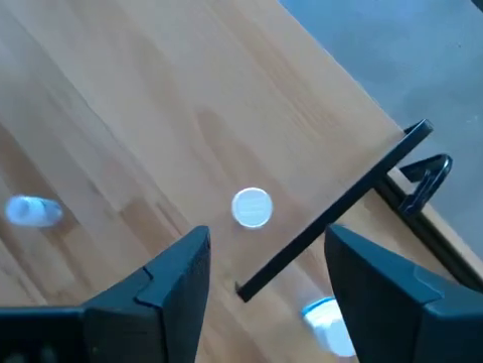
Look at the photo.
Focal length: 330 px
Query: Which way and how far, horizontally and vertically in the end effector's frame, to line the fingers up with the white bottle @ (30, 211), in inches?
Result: Left: 9.6 in, down: 4.0 in.
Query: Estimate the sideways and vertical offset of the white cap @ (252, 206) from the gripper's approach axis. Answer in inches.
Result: Left: 0.2 in, down: 1.4 in.
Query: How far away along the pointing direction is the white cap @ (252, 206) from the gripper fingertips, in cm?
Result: 10.0 cm.
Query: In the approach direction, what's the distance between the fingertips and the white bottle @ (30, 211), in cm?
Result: 22.5 cm.
